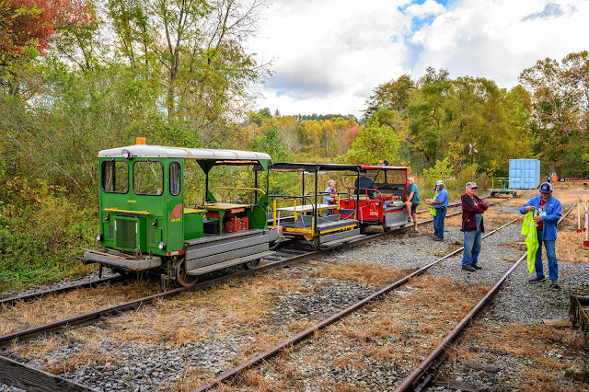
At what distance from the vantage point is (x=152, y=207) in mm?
7113

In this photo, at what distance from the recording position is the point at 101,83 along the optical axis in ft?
38.8

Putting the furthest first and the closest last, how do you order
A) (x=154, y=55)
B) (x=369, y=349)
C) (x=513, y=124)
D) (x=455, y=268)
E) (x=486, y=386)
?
(x=513, y=124), (x=154, y=55), (x=455, y=268), (x=369, y=349), (x=486, y=386)

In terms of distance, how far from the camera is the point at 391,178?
51.3 ft

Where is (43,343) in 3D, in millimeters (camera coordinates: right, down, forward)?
(-3090, 1820, 5168)

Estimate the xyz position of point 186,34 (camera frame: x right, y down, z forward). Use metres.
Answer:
(-4.01, -5.99, 15.55)

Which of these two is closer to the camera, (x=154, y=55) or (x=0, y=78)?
(x=0, y=78)

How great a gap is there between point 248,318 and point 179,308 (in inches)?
48.7

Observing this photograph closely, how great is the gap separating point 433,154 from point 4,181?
37.1 m

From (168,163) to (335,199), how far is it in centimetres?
724

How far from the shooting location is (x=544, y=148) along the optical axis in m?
51.6

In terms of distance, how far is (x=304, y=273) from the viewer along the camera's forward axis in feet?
29.5

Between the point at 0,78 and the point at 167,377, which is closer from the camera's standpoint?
the point at 167,377

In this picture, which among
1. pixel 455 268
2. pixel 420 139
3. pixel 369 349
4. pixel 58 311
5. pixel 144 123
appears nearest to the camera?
pixel 369 349

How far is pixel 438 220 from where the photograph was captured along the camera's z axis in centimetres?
1318

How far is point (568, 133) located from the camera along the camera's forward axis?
49562mm

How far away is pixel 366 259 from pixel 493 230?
7026 millimetres

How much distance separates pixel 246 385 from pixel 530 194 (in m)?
36.5

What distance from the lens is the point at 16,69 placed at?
10.6 meters

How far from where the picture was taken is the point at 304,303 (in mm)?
7027

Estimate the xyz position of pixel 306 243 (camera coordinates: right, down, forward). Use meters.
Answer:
(0.34, 1.38, 12.23)

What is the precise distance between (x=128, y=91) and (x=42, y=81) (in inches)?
82.4
